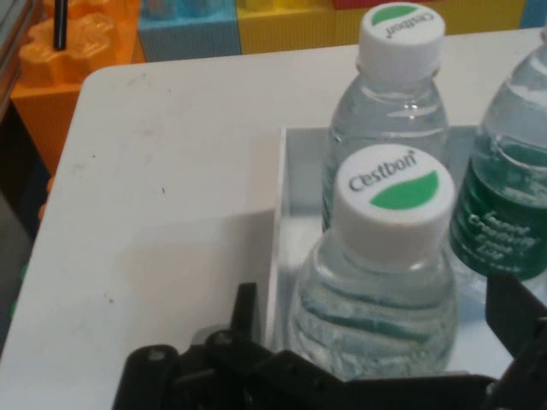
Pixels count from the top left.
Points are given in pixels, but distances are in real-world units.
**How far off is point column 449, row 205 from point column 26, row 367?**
Roughly 27.8 centimeters in a straight line.

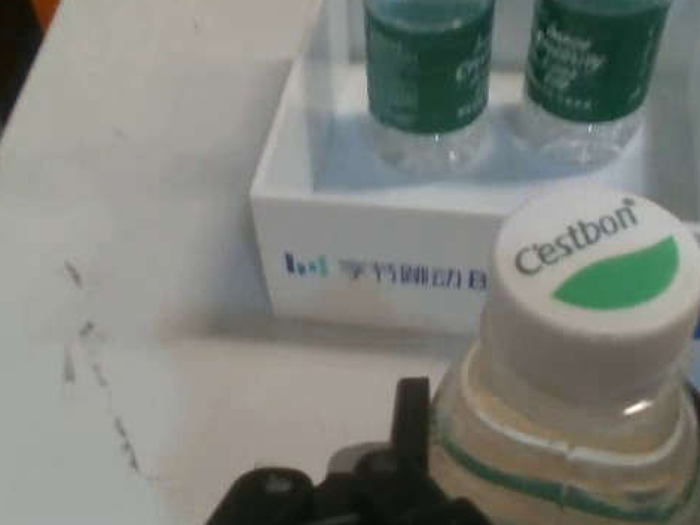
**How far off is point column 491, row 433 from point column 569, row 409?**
Roughly 1.6 centimeters in a straight line.

